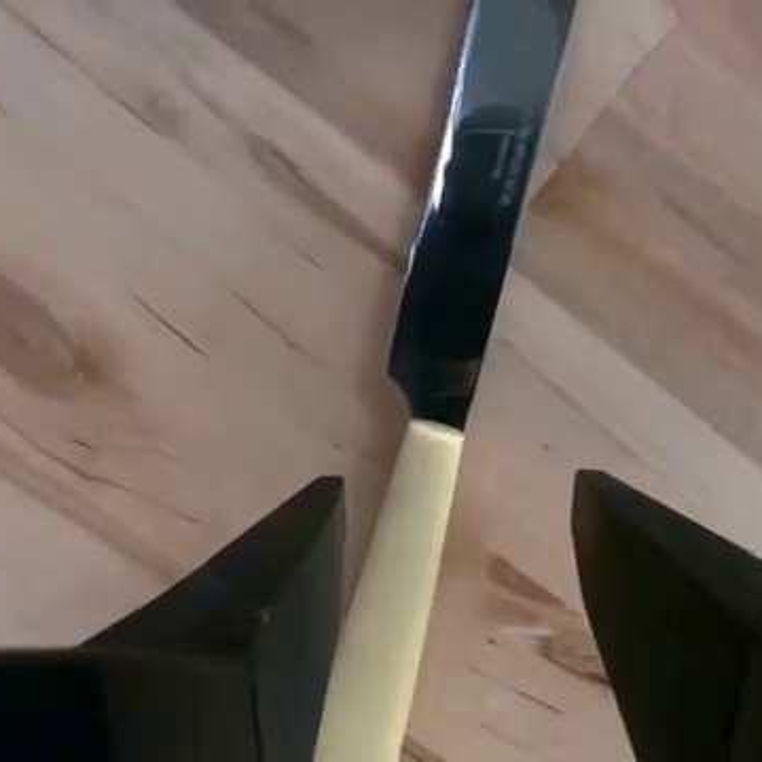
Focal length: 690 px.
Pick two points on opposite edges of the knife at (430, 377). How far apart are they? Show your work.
Actual size: about 1.5 cm
Edge pixels: (389, 367), (476, 388)
Size in pixels = sqrt((476 - 389)^2 + (388 - 367)^2) = 89 px
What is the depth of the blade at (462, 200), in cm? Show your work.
Actual size: about 1.4 cm
Edge pixels: (431, 193), (519, 215)
Size in pixels = sqrt((519 - 431)^2 + (215 - 193)^2) = 91 px
Depth = focal length * actual size / size in pixels = 690 * 1.4 / 91 = 10.6 cm
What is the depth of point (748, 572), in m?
0.07
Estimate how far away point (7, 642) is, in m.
0.15
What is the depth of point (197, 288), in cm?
12.2
